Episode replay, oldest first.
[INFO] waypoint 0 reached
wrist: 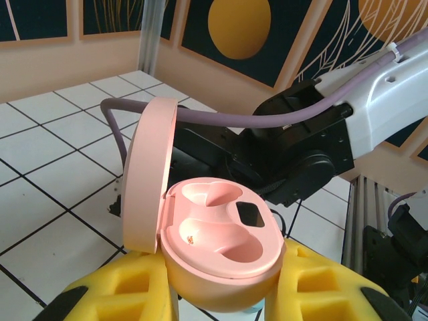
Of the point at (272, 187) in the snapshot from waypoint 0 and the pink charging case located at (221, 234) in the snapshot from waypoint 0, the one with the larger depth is the point at (272, 187) in the snapshot from waypoint 0.
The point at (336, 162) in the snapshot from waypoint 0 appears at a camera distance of 20.7 cm.
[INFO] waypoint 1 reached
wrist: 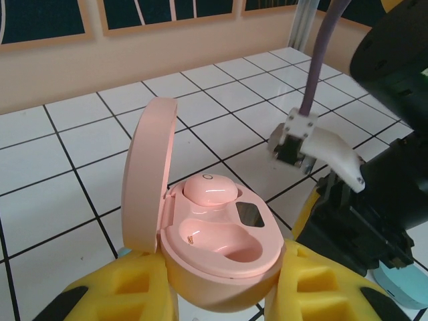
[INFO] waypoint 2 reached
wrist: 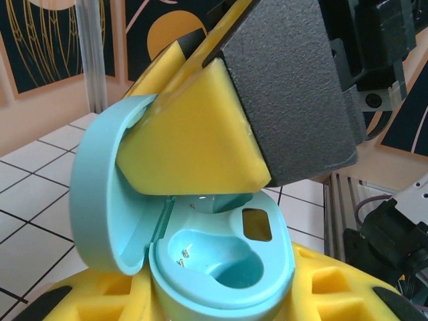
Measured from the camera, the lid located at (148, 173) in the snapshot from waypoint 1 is 6.6 cm away.
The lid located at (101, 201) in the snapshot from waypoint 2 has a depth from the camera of 5.4 cm.
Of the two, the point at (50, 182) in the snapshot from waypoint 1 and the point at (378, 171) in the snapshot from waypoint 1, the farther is the point at (50, 182) in the snapshot from waypoint 1.
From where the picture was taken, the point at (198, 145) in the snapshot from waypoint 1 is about 44.9 cm away.
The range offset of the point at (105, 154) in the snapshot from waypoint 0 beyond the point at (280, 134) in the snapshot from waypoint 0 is 29.5 cm.
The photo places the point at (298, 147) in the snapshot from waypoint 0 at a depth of 19.0 cm.
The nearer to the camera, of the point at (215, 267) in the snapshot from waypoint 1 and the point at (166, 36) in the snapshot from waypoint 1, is the point at (215, 267) in the snapshot from waypoint 1.
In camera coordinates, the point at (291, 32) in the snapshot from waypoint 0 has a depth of 65.0 cm.
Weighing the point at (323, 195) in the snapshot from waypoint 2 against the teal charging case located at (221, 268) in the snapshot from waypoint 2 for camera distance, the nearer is the teal charging case located at (221, 268) in the snapshot from waypoint 2.
